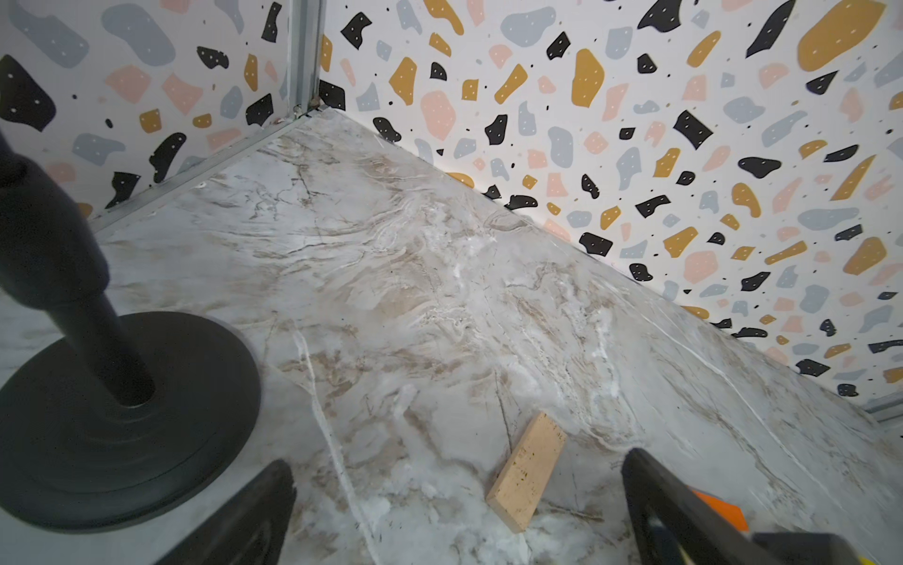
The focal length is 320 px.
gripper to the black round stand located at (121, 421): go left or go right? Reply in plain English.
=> Left, no doubt.
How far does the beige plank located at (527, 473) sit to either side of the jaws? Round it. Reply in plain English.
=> About 6 cm to the right, I think.
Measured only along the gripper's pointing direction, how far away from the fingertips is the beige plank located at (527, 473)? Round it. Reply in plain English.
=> 9 cm in the pointing direction.
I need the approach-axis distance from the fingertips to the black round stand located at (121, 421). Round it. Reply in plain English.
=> About 6 cm, forward only.
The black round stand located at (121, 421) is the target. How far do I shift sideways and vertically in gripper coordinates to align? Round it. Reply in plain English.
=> Go 17 cm to the left and 4 cm down.
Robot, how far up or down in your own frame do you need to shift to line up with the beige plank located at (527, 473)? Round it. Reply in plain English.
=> 13 cm down relative to the gripper axis.
